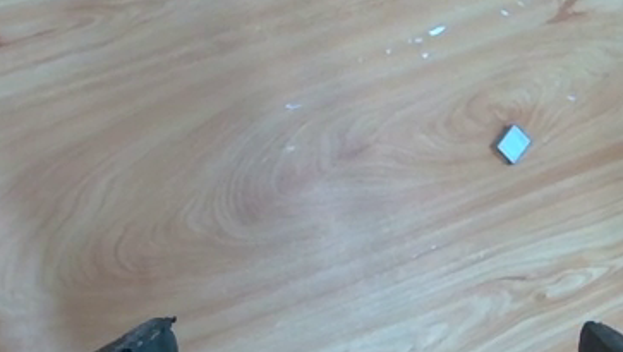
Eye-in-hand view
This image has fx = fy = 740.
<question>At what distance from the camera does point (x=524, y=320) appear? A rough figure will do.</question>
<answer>Approximately 350 millimetres.</answer>
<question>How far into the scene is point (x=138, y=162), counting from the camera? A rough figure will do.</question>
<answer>Depth: 306 millimetres.</answer>
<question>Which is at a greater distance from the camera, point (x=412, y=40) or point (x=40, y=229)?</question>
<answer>That's point (x=412, y=40).</answer>
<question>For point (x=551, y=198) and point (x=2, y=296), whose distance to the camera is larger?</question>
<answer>Point (x=551, y=198), by depth.</answer>
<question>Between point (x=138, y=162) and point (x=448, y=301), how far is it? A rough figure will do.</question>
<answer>Estimated: 151 millimetres.</answer>
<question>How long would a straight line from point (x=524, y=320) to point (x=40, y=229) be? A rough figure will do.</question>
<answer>I get 220 millimetres.</answer>
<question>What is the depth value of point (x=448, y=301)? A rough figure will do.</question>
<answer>Around 339 millimetres.</answer>
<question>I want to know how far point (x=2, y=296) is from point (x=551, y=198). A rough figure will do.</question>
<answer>Best guess: 248 millimetres.</answer>
